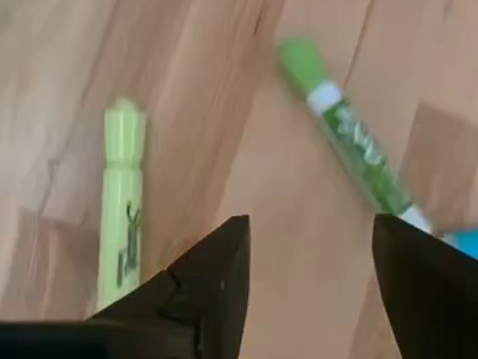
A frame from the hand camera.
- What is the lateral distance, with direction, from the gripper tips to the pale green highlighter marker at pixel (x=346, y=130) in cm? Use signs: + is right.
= 2.3
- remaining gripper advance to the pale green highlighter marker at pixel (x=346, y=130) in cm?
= 10.6
